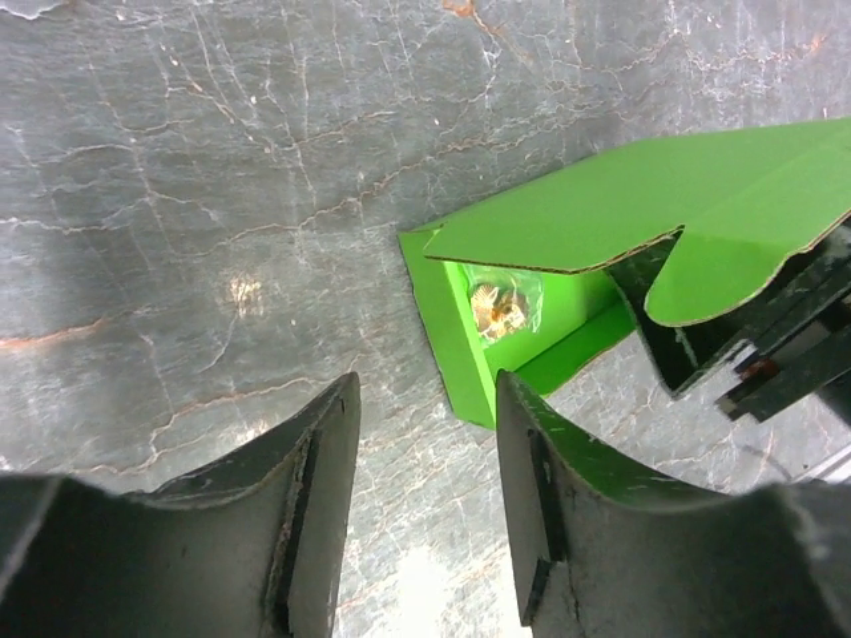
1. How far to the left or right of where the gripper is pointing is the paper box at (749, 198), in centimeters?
right 8.0 cm
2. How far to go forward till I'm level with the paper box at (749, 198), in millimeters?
roughly 23 mm
